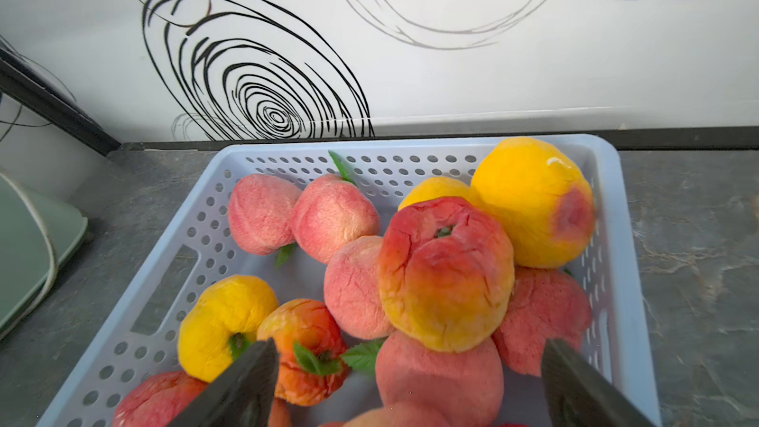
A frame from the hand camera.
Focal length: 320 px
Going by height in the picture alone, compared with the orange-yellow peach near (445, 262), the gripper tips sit lower.
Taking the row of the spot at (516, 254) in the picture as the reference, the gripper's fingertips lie below it.
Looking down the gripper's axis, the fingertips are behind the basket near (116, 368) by 0.085 m.
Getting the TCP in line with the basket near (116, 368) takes 0.217 m left and 0.137 m down.
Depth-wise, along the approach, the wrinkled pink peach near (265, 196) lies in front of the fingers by 0.181 m.
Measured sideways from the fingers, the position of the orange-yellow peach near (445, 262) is 0.015 m right.
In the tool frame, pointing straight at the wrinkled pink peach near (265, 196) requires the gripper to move down.
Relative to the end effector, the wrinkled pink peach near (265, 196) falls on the left.
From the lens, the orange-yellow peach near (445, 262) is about 0.138 m away.
